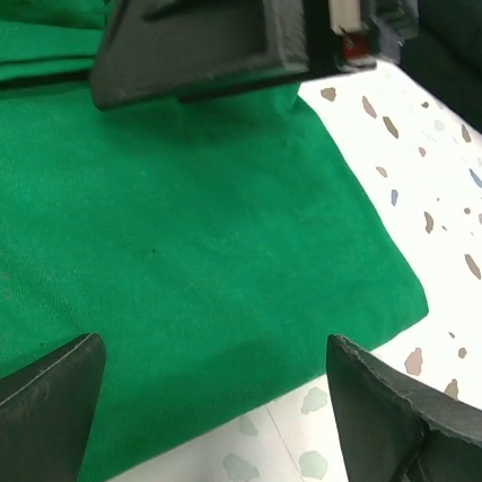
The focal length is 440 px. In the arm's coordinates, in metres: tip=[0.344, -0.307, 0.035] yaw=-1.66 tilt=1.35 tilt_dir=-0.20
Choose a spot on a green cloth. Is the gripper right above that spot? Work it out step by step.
Green cloth: pixel (209, 236)
Going straight down, the gripper lands at: (194, 359)
Gap right in the picture ~ 0.003 m
Gap up in the picture ~ 0.054 m
Picture right, in the arm's axes = (cos(yaw), sin(yaw)) = (cos(-1.66), sin(-1.66)) = (-0.089, -0.996)
Picture up, in the arm's axes = (-sin(yaw), cos(yaw)) = (0.996, -0.089)
Move = gap right * picture right + gap up * picture up = 0.003 * (-0.089, -0.996) + 0.054 * (0.996, -0.089) = (0.054, -0.008) m
Goal = tip + move = (0.344, -0.307) + (0.054, -0.008) = (0.398, -0.315) m
Distance to move = sqrt(0.054**2 + (-0.008)**2) = 0.055 m
Lined up (within 0.02 m)? 0.055 >= 0.02, so no
